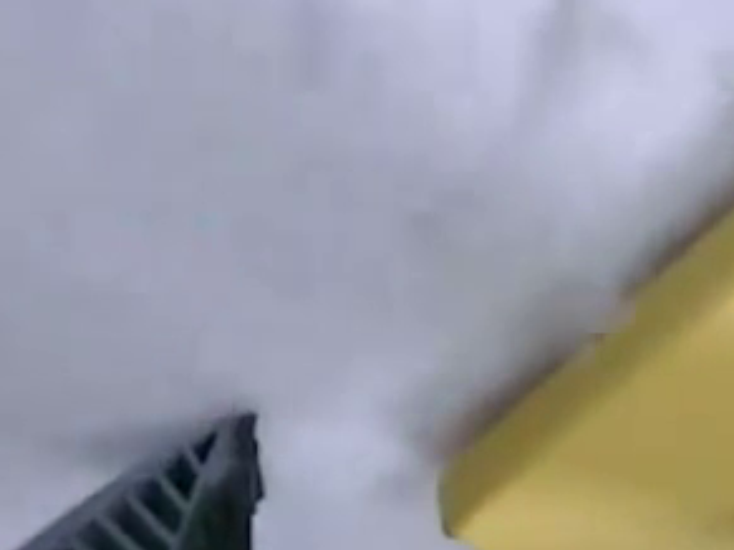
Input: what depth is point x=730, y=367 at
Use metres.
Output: Looks like 0.106 m.
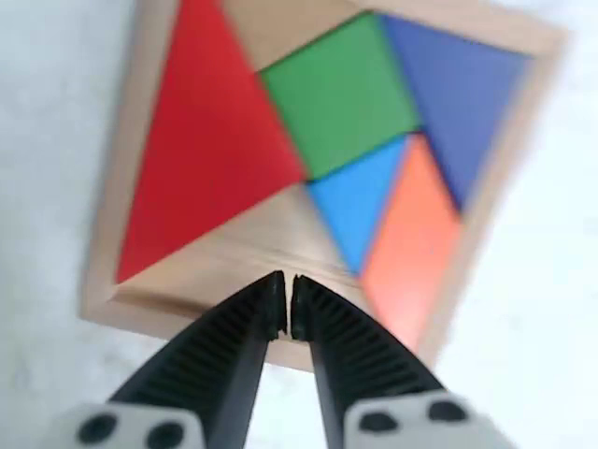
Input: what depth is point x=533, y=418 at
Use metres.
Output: Looks like 0.153 m.
